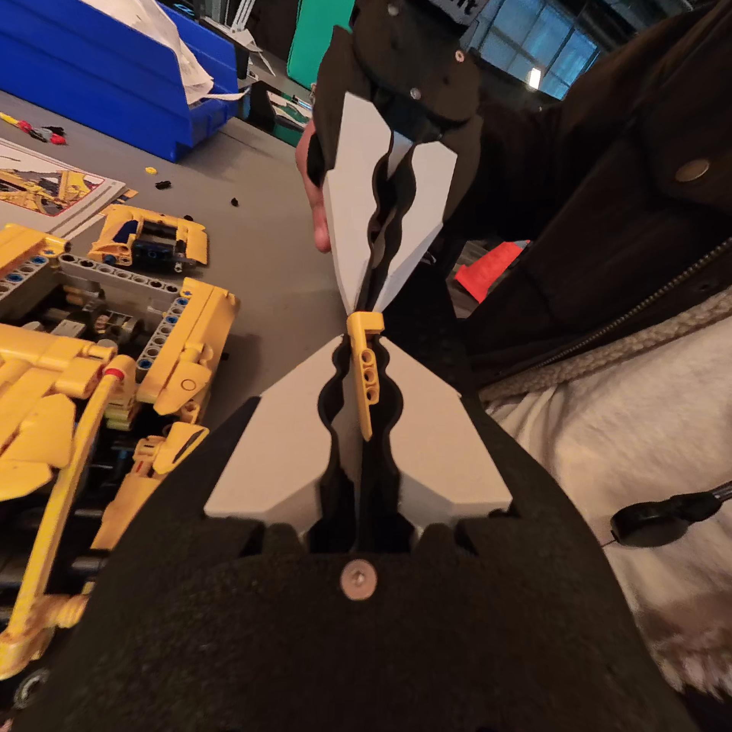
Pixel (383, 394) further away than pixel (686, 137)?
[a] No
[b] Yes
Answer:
a
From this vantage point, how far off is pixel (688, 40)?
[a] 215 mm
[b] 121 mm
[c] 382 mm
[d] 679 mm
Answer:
a
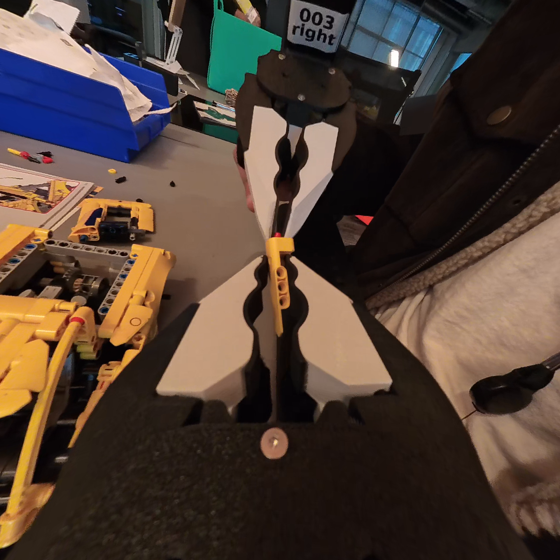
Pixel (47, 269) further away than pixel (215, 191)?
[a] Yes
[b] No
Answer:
b
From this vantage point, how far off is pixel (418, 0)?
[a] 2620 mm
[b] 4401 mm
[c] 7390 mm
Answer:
b
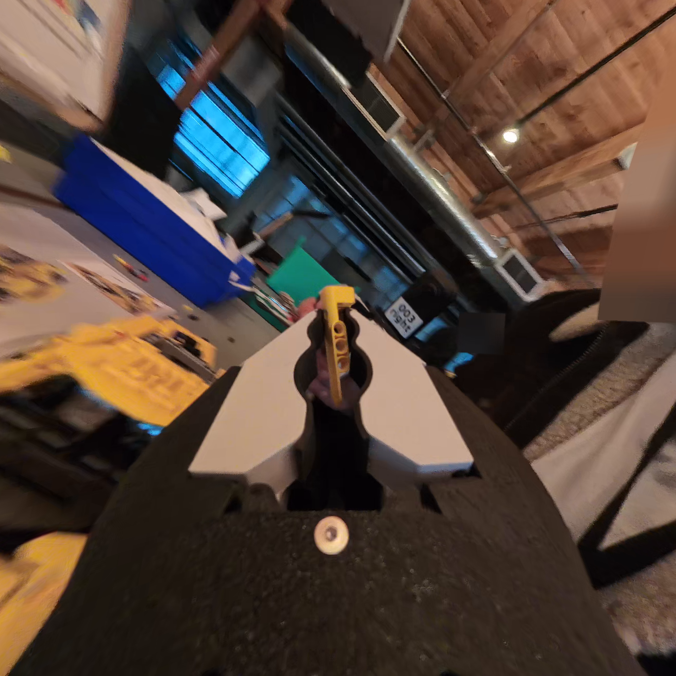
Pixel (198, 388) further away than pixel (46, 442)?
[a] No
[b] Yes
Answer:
b
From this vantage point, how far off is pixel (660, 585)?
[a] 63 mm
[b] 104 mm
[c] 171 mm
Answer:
c
